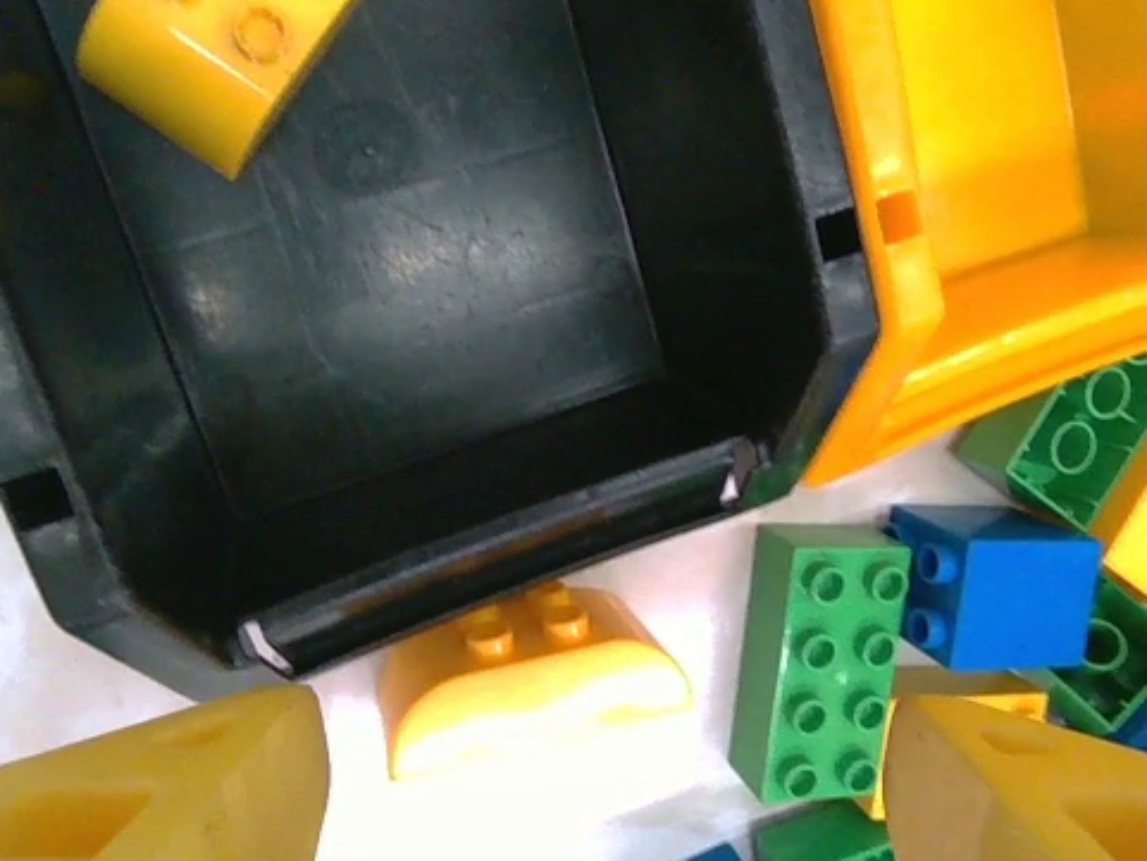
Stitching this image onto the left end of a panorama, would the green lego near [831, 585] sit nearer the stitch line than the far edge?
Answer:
Yes
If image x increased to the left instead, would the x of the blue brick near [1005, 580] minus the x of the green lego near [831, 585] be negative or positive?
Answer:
Negative
